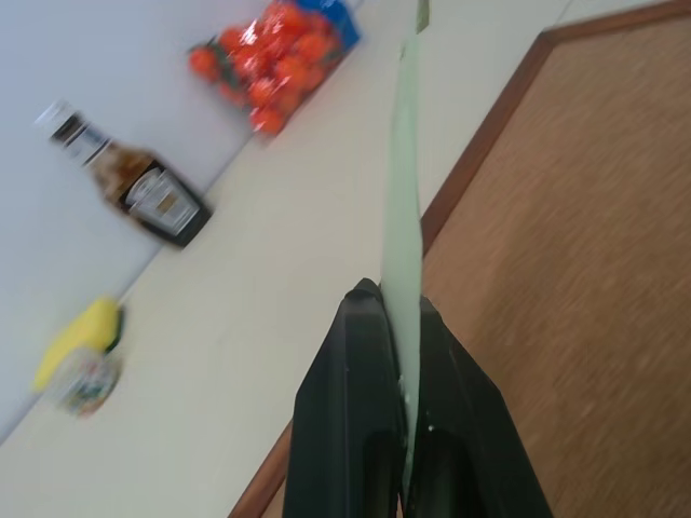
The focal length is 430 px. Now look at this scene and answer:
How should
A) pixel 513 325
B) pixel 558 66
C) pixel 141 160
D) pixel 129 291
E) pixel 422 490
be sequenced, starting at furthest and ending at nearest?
pixel 129 291
pixel 141 160
pixel 558 66
pixel 513 325
pixel 422 490

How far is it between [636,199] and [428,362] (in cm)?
17.1

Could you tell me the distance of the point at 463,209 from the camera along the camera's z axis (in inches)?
9.78

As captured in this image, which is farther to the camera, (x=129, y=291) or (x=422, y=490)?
(x=129, y=291)

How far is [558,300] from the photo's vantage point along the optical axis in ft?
0.60

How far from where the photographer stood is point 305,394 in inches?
2.63

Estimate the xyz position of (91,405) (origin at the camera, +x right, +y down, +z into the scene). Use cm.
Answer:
(-23.2, 13.1, 38.6)

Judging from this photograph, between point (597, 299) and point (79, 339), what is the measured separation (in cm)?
46.8

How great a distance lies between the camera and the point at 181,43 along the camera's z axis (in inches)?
20.74

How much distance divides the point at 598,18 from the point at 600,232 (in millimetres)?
177

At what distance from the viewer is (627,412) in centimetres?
14.4

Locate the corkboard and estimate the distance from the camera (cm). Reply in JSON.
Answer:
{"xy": [561, 248], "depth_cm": 19.5}

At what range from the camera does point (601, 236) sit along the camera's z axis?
187 millimetres

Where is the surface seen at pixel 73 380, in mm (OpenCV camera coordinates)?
(-242, 106, 376)

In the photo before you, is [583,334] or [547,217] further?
[547,217]

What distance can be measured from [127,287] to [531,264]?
0.49 meters

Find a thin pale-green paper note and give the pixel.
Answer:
[405, 206]

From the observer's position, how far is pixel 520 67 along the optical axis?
0.979ft

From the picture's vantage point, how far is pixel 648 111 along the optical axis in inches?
8.35

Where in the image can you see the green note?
[402, 227]
